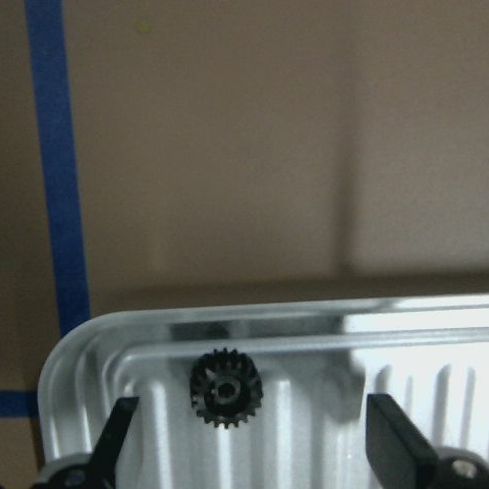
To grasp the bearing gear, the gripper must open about 2cm.
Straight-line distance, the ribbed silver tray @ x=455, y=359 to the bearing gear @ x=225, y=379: 7cm.
